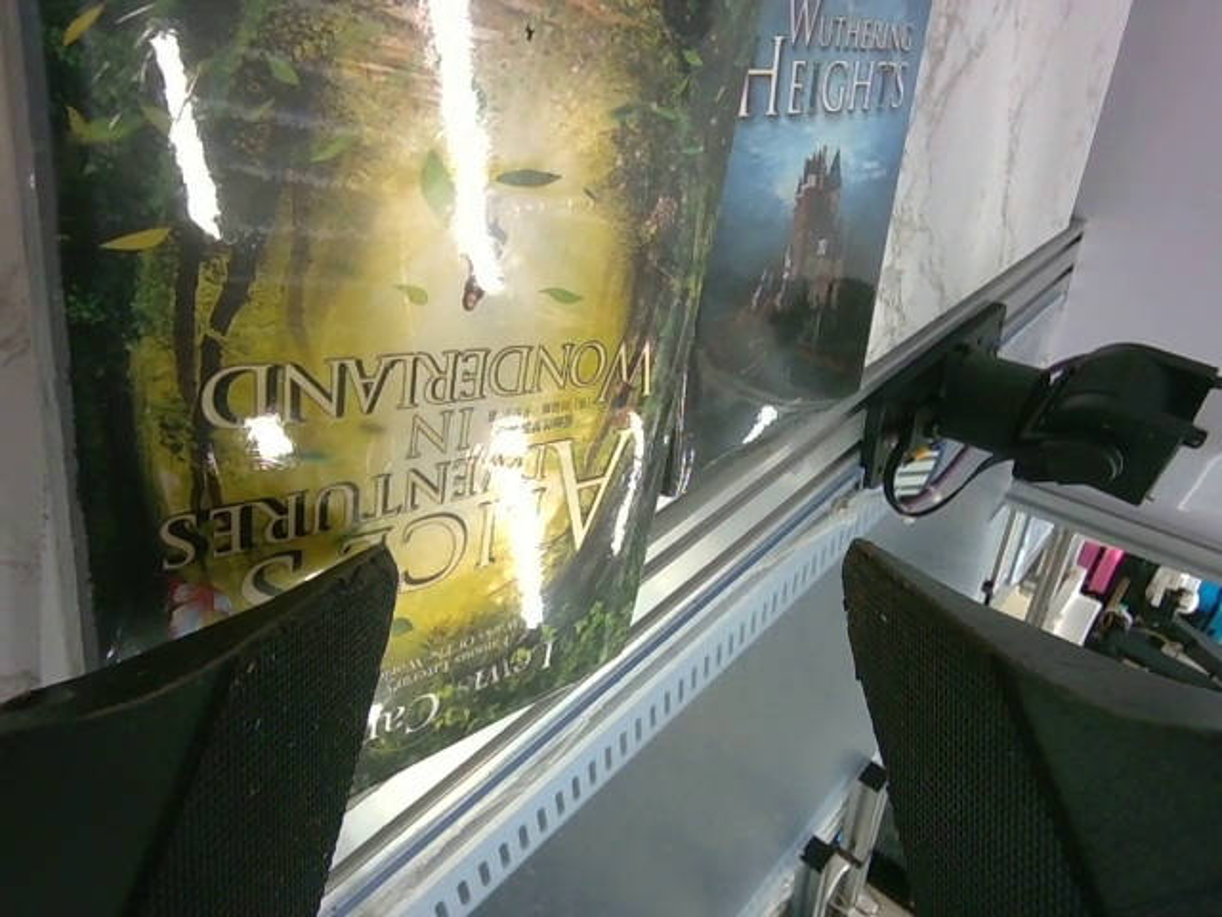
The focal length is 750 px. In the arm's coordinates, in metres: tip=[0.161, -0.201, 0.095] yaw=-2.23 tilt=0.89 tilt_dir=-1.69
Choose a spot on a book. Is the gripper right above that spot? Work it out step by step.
Book: pixel (384, 247)
Where the gripper would land: (490, 488)
Offset right in the image ≈ -0.020 m
Offset up in the image ≈ 0.059 m
Image right, in the arm's axes = (cos(yaw), sin(yaw)) = (cos(-2.23), sin(-2.23)) = (-0.612, -0.790)
Image up, in the arm's axes = (-sin(yaw), cos(yaw)) = (0.790, -0.612)
Move = offset right × image right + offset up × image up = -0.020 × (-0.612, -0.790) + 0.059 × (0.790, -0.612) = (0.059, -0.020) m
Goal = tip + move = (0.161, -0.201) + (0.059, -0.020) = (0.220, -0.221) m
Distance to move = √(0.059² + (-0.020)²) = 0.062 m
Lined up (within 0.02 m)? 0.062 ≥ 0.02, so no
